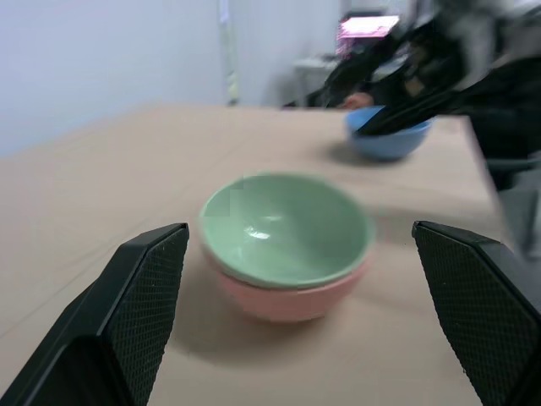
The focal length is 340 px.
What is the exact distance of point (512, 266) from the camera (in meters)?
0.07

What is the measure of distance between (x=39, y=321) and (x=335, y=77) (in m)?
0.33

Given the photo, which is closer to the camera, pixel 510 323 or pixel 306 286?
pixel 510 323

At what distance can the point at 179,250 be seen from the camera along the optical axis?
0.10 m

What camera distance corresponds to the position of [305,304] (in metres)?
0.22

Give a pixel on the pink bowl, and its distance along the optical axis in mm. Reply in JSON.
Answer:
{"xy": [283, 301], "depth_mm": 216}

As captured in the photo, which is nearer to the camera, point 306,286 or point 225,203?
point 306,286

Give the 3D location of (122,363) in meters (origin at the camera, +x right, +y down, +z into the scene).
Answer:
(-0.027, 0.029, 0.060)

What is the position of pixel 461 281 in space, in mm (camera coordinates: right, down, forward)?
(45, 18, 78)

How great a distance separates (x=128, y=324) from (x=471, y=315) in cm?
7.3

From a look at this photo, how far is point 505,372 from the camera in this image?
2.48 inches

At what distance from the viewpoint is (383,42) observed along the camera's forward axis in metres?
0.27

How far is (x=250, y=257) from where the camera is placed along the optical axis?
0.28 metres

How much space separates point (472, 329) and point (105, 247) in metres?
0.37

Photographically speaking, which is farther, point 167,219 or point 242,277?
point 167,219

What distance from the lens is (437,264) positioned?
90 mm

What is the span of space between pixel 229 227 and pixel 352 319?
12.4 cm

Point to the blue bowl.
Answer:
[387, 143]

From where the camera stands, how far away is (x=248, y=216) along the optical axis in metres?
0.30
